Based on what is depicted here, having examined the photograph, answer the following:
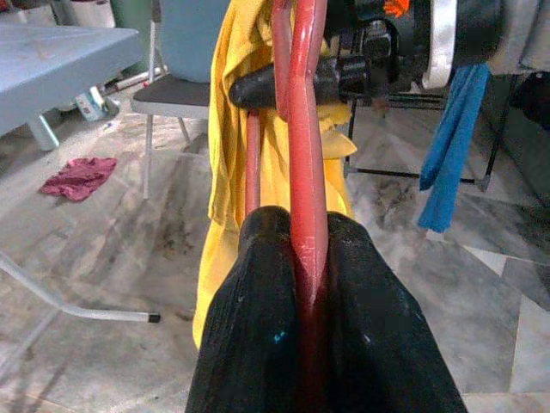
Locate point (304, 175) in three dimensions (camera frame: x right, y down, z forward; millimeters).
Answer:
(6, -7, 82)

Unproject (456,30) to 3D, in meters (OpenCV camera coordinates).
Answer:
(0.086, -0.084, 0.168)

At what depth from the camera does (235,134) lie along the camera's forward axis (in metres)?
0.177

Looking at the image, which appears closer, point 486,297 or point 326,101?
point 326,101

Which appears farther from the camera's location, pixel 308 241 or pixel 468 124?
pixel 468 124

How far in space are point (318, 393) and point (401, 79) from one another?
0.167m

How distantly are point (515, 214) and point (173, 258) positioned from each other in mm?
1225

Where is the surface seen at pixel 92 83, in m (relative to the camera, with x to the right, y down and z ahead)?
(-0.260, -0.170, 0.491)

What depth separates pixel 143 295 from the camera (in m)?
1.000

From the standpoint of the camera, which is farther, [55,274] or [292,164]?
[55,274]

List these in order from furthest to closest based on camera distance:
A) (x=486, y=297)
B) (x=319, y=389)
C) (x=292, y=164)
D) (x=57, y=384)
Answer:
(x=486, y=297) → (x=57, y=384) → (x=292, y=164) → (x=319, y=389)

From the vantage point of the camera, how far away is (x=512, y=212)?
1291 millimetres

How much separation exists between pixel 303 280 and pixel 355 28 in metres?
0.148

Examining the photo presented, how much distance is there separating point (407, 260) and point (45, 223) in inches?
49.08

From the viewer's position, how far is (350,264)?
68 mm

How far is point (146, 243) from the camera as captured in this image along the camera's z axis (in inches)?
45.27

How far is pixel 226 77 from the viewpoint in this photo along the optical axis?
0.551ft

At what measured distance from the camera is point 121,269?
3.508 ft

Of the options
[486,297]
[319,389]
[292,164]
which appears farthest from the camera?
[486,297]

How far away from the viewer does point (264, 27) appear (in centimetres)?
15.6

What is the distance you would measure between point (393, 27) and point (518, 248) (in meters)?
1.261

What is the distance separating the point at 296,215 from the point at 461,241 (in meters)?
1.277

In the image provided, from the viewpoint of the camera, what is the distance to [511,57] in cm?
17.5
